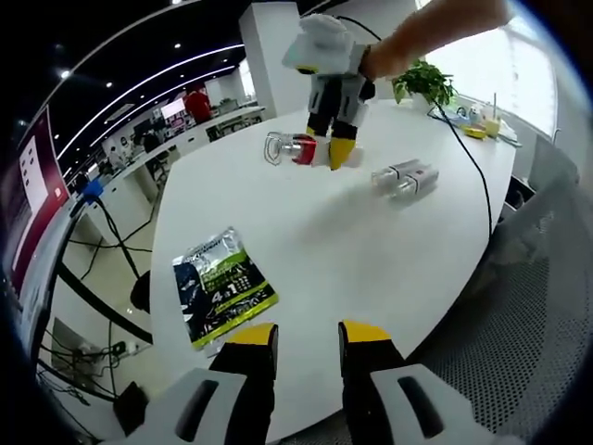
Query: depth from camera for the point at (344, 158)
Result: The distance from the camera to the point at (344, 158) is 23.6 centimetres.
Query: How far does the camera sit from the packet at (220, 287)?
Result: From the lens, the packet at (220, 287) is about 21.9 centimetres away.
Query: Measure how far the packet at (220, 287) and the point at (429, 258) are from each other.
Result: The packet at (220, 287) and the point at (429, 258) are 25.7 centimetres apart.
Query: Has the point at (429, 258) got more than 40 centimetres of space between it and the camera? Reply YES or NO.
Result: NO
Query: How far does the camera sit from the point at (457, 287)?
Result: From the viewpoint of this photo, the point at (457, 287) is 16.5 centimetres away.
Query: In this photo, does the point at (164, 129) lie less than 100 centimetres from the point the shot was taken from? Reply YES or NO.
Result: NO
